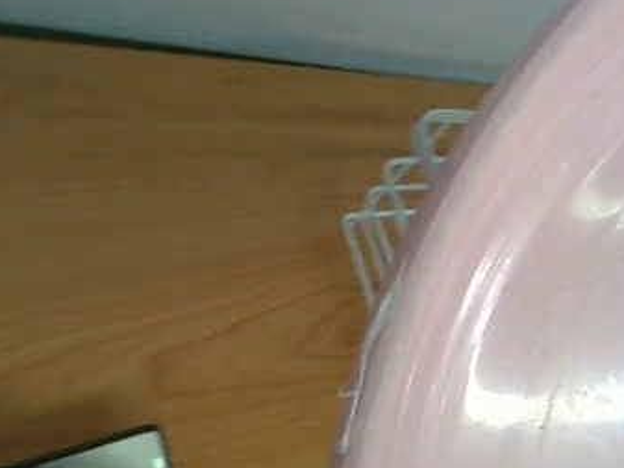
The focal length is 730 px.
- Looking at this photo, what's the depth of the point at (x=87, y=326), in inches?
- Looks like 13.8 inches.
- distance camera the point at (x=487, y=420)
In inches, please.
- It's 4.4 inches away.
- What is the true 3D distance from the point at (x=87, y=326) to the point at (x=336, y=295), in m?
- Close to 0.155 metres.
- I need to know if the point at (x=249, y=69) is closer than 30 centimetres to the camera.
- No.
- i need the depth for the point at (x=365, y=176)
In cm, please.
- Maybe 50.5 centimetres.
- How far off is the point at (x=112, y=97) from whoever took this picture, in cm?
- 41.8 centimetres, roughly.
